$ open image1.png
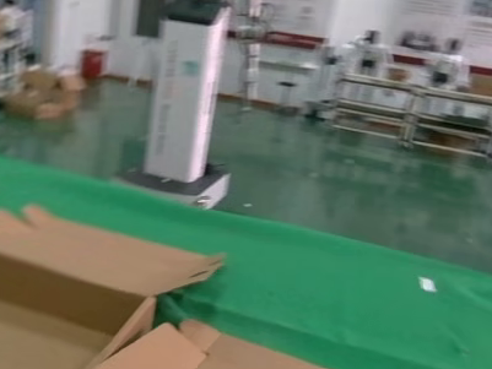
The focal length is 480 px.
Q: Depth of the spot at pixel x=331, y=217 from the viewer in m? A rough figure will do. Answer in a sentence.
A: The spot at pixel x=331, y=217 has a depth from the camera of 3.2 m.
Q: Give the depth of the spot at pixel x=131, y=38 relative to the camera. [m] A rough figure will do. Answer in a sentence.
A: The camera depth at the spot at pixel x=131, y=38 is 6.6 m.
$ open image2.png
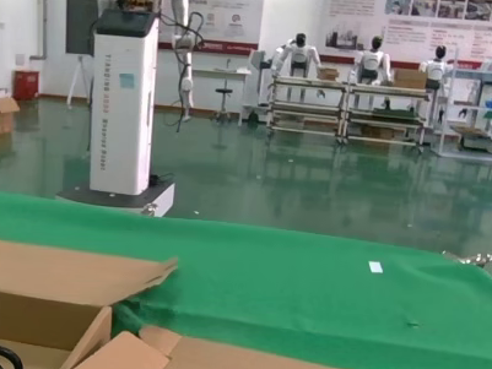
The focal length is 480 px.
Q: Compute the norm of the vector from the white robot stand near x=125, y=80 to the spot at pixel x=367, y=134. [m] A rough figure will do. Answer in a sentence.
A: The white robot stand near x=125, y=80 and the spot at pixel x=367, y=134 are 4.1 m apart.
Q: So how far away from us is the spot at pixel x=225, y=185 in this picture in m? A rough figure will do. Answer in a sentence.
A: From the lens, the spot at pixel x=225, y=185 is about 3.9 m away.
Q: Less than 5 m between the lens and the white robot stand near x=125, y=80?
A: yes
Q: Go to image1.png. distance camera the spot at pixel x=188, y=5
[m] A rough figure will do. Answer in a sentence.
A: The estimated depth of the spot at pixel x=188, y=5 from the camera is 2.4 m.
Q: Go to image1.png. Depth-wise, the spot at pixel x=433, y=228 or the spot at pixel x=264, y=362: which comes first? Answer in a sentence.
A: When the spot at pixel x=433, y=228 and the spot at pixel x=264, y=362 are compared by distance to the camera, the closer is the spot at pixel x=264, y=362.
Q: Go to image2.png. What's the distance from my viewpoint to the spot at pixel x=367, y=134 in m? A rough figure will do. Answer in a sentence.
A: From where the picture was taken, the spot at pixel x=367, y=134 is about 6.0 m away.
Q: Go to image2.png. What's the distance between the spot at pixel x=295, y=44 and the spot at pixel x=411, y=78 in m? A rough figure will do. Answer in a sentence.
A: The distance of the spot at pixel x=295, y=44 from the spot at pixel x=411, y=78 is about 1.4 m.
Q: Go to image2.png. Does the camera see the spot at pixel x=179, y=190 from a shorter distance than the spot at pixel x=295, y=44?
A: yes
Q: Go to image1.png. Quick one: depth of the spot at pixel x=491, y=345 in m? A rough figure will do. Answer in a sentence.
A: The estimated depth of the spot at pixel x=491, y=345 from the camera is 0.6 m.
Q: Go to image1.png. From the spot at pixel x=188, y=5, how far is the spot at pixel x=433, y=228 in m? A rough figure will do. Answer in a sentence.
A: The distance from the spot at pixel x=188, y=5 to the spot at pixel x=433, y=228 is 2.1 m.
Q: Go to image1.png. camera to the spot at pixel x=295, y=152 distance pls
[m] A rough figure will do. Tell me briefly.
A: The spot at pixel x=295, y=152 sits 4.7 m from the camera.
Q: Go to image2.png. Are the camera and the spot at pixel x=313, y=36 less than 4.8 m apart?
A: no
